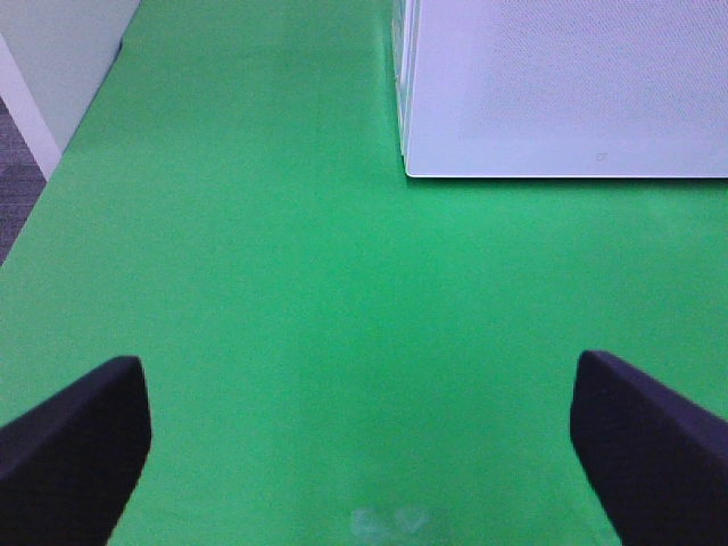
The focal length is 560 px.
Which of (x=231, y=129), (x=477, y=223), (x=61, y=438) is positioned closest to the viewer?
(x=61, y=438)

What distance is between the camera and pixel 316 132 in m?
0.575

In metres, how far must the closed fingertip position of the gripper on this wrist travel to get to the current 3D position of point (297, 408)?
0.272

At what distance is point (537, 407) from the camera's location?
37.9cm

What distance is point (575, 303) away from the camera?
17.09 inches

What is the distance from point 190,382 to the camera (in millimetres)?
392

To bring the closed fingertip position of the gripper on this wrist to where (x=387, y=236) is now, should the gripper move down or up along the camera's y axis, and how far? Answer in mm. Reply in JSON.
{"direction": "up", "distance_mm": 42}

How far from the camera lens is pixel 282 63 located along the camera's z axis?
66.0cm

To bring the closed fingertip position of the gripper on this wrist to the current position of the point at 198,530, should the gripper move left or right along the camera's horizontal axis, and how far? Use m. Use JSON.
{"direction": "left", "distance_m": 0.095}

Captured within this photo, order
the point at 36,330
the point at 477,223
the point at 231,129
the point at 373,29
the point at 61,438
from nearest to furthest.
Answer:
the point at 61,438
the point at 36,330
the point at 477,223
the point at 231,129
the point at 373,29

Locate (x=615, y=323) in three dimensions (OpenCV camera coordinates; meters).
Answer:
(0.190, 0.056, 0.422)

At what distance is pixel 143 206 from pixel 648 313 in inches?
16.88

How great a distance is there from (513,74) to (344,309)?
224mm

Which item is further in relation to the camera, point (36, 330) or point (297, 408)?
point (36, 330)

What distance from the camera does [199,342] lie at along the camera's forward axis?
1.353ft

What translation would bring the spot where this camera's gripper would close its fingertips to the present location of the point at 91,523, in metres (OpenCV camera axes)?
(-0.046, 0.016, -0.023)

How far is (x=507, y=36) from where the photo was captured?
1.357 feet

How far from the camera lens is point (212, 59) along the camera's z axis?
26.23 inches

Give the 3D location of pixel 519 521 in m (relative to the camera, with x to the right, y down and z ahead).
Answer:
(0.092, 0.160, 0.333)

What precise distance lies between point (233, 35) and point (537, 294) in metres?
0.496

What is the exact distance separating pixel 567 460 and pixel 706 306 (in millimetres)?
177

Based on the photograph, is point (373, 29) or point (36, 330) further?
point (373, 29)

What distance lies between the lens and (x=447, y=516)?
33.4cm

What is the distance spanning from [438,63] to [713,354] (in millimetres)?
289

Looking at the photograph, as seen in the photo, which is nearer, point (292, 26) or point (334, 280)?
point (334, 280)

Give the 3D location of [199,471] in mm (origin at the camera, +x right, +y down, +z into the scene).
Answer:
(-101, 139, 352)

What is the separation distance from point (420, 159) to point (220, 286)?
0.659 ft
